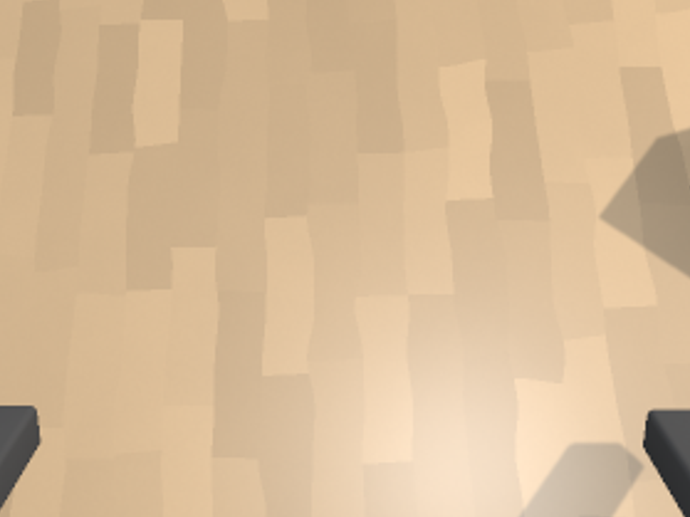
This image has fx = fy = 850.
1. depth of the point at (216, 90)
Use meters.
That's 0.178 meters.
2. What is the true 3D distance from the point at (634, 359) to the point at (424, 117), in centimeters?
About 6.2 centimeters, straight-line.
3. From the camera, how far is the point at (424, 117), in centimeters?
The camera is 17.3 centimeters from the point at (424, 117).
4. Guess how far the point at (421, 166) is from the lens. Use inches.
Somewhere near 6.7 inches.
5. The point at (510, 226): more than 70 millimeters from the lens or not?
yes
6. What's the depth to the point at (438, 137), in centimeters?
The point at (438, 137) sits about 17.2 centimeters away.
